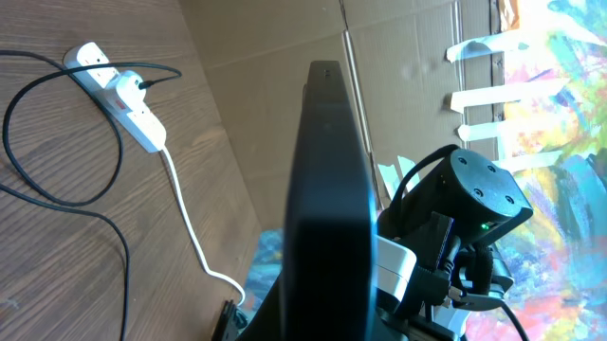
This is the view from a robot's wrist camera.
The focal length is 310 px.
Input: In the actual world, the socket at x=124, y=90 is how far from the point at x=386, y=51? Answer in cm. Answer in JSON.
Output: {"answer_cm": 70.2}
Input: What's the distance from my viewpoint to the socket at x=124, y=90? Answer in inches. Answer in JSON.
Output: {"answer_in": 18.8}
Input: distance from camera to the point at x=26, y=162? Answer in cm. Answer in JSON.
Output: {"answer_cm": 36.0}
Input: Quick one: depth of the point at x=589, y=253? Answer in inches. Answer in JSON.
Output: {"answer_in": 43.7}
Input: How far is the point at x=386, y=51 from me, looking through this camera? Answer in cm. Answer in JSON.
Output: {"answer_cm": 89.4}
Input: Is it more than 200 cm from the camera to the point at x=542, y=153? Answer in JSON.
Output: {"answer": false}
